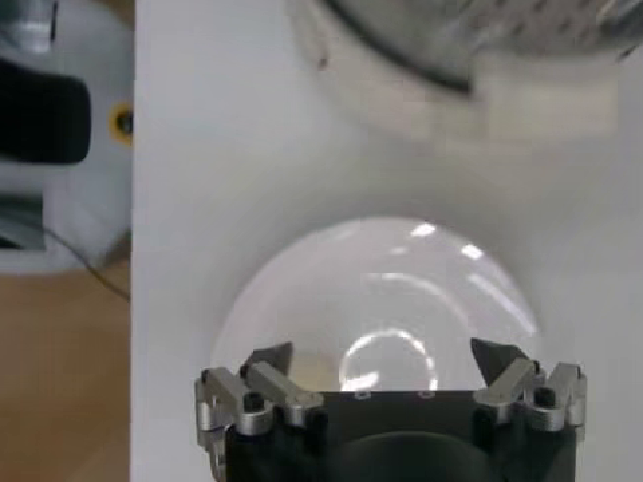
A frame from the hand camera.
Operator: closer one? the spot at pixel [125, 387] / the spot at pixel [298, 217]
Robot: spot at pixel [298, 217]
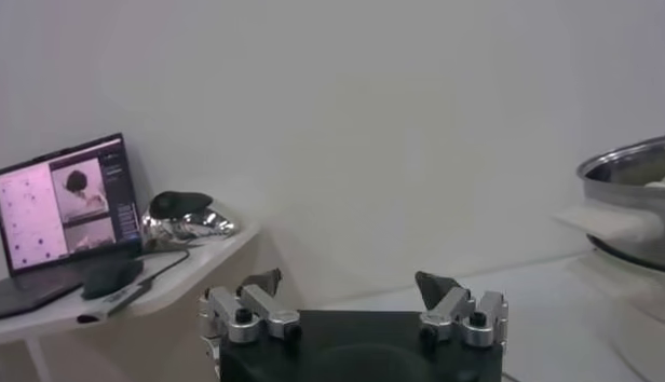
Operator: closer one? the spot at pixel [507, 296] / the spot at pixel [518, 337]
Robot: spot at pixel [518, 337]
